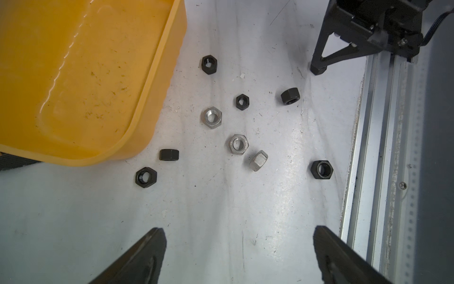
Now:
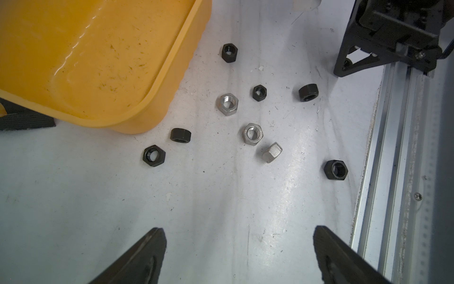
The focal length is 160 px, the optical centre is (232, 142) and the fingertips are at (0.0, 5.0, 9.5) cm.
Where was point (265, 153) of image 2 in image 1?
[252, 162]
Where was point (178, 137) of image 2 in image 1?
[166, 158]
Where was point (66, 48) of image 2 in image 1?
[48, 81]
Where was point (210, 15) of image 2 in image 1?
[186, 27]
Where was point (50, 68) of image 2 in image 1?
[35, 104]
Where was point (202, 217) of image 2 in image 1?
[197, 229]
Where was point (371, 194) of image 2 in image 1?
[358, 188]
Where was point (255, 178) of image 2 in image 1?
[245, 186]
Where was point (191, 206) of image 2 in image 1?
[186, 220]
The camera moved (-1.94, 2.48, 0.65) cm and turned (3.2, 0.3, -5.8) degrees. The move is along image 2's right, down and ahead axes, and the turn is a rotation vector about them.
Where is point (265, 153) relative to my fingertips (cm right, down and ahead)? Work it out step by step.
Same point in image 1: (252, 162)
Lens distortion: small
Corrected for the turn = (252, 162) rotated by (-3.2, -0.3, 5.8) degrees = (249, 173)
Shift in y = 173 - 153 = 20 px
Pixels from centre = 173 - 142 = 31 px
Depth = (focal length * move down - pixels from centre * move ahead) / shift = (160 * 2.48 - 31 * 0.65) / 20 = (396.8 - 20.15) / 20 = 376.65 / 20 = 18.8 cm
Right of the camera = (x - centre x) * depth / focal length = (265 - 232) * 18.8 / 160 = 3.9 cm
Down from the camera = (y - centre y) * depth / focal length = (153 - 142) * 18.8 / 160 = 1.3 cm
Offset = (right, down, depth) - fingertips = (3.9, 1.3, 18.8) - (0.0, 5.0, 9.5) = (3.9, -3.7, 9.3) cm
Would closing now pinch that exact spot? no
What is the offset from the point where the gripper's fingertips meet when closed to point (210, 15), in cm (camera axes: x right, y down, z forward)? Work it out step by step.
Same point in image 1: (186, 27)
Lens distortion: small
Corrected for the turn = (186, 27) rotated by (-3.2, -0.3, 5.8) degrees = (198, 36)
Shift in y = 36 - 15 = 21 px
Pixels from centre = 36 - 142 = -106 px
Depth = (focal length * move down - pixels from centre * move ahead) / shift = (160 * 2.48 - (-106) * 0.65) / 21 = (396.8 - (-68.9)) / 21 = 465.7 / 21 = 22.2 cm
Right of the camera: about -3.1 cm
Down from the camera: about -16.5 cm
Offset = (right, down, depth) - fingertips = (-3.1, -16.5, 22.2) - (0.0, 5.0, 9.5) = (-3.1, -21.5, 12.7) cm
Would closing now pinch that exact spot? no
